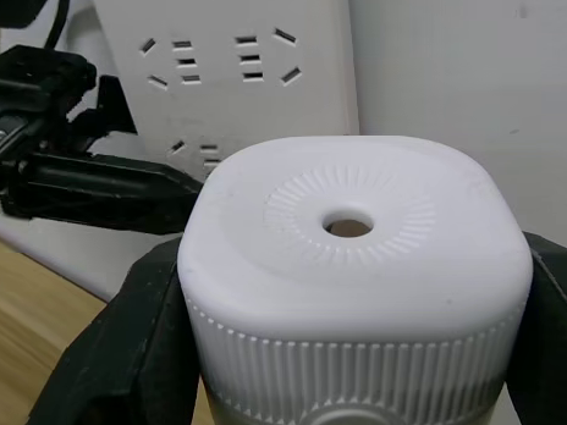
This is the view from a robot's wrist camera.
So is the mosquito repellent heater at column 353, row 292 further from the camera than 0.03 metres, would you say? yes
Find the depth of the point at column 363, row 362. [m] 0.065 metres
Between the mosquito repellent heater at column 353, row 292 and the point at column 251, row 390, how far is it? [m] 0.022 metres
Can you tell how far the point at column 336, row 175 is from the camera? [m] 0.094 metres
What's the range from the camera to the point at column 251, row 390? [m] 0.072 metres
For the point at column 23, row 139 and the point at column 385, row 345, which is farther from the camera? the point at column 23, row 139
